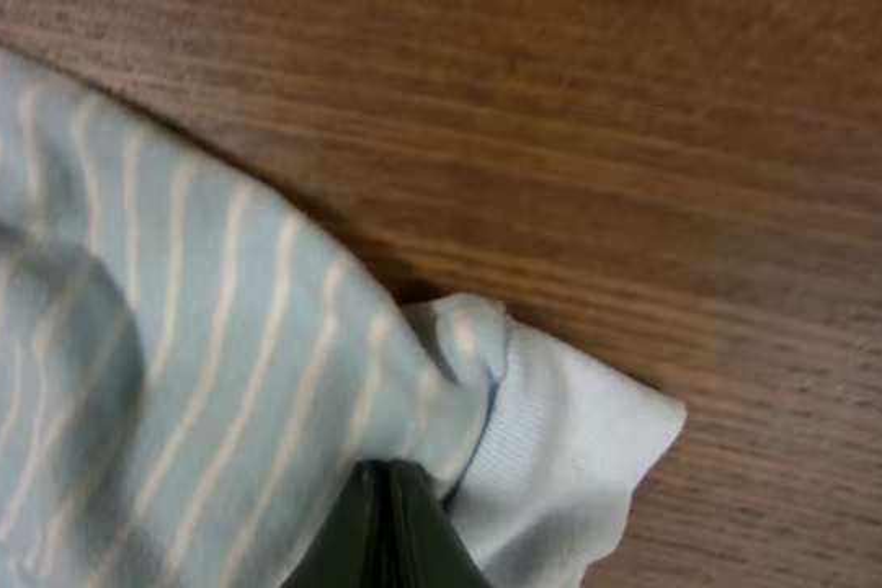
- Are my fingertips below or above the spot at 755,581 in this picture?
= above
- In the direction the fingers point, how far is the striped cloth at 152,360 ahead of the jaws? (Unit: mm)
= 13
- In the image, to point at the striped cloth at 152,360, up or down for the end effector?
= up
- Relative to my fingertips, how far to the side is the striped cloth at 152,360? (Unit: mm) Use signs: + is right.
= -46
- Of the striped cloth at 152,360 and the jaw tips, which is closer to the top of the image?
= the striped cloth at 152,360
